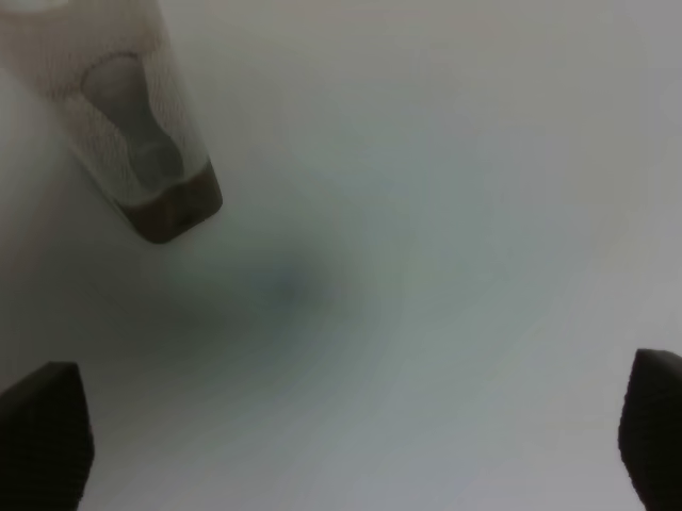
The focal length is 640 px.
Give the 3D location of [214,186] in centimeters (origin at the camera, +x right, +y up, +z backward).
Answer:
(-4.9, 2.9, -25.4)

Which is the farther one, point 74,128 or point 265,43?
point 265,43

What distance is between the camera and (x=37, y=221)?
10.31 inches

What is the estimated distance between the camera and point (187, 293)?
0.255m

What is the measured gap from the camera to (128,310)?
0.252 metres

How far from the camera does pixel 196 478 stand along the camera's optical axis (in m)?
0.232

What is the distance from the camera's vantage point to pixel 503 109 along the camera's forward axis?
11.43 inches

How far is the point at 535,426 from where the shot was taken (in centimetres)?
24.5

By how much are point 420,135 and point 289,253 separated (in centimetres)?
8.0

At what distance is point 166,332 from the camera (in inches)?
9.83

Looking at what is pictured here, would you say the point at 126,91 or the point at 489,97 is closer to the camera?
the point at 126,91

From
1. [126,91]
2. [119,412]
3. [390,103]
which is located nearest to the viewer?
[126,91]

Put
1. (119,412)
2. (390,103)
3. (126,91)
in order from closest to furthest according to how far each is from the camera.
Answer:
(126,91), (119,412), (390,103)

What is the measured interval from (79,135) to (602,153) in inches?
8.48

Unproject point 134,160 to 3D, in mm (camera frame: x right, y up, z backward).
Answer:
(-64, 31, -202)

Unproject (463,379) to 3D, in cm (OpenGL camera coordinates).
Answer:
(4.8, -4.7, -24.9)

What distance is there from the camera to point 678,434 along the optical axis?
0.327ft

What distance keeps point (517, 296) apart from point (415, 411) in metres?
0.063

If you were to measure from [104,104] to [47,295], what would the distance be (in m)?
0.107

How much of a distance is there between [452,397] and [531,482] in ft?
0.134

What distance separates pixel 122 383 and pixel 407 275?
0.118 m

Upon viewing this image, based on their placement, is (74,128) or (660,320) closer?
(74,128)

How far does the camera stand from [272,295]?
257 millimetres
